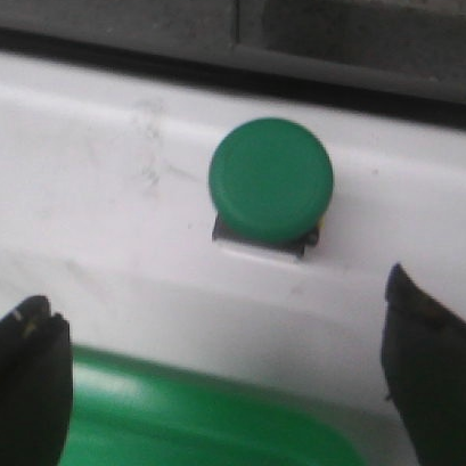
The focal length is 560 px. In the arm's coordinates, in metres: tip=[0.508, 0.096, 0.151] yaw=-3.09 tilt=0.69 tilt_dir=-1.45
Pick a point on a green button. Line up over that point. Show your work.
Green button: pixel (272, 178)
Spot straight below the gripper: (242, 352)
Error right in the picture ≈ 0.013 m
Error up in the picture ≈ 0.047 m
Picture right, in the arm's axes = (cos(yaw), sin(yaw)) = (cos(-3.09), sin(-3.09)) = (-0.999, -0.052)
Picture up, in the arm's axes = (-sin(yaw), cos(yaw)) = (0.052, -0.999)
Move = error right × picture right + error up × picture up = 0.013 × (-0.999, -0.052) + 0.047 × (0.052, -0.999) = (-0.011, -0.048) m
Goal = tip + move = (0.508, 0.096) + (-0.011, -0.048) = (0.497, 0.048) m
Distance to move = √((-0.011)² + (-0.048)²) = 0.049 m
Already lined up (within 0.02 m)? 0.049 ≥ 0.02, so no
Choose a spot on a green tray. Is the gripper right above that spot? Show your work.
Green tray: pixel (142, 414)
Spot straight below the gripper: (242, 352)
Error right in the picture ≈ -0.033 m
Error up in the picture ≈ -0.020 m
Picture right, in the arm's axes = (cos(yaw), sin(yaw)) = (cos(-3.09), sin(-3.09)) = (-0.999, -0.052)
Picture up, in the arm's axes = (-sin(yaw), cos(yaw)) = (0.052, -0.999)
Move = error right × picture right + error up × picture up = -0.033 × (-0.999, -0.052) + (-0.020) × (0.052, -0.999) = (0.032, 0.022) m
Goal = tip + move = (0.508, 0.096) + (0.032, 0.022) = (0.540, 0.118) m
Distance to move = √(0.032² + 0.022²) = 0.039 m
Lined up (within 0.02 m)? 0.039 ≥ 0.02, so no
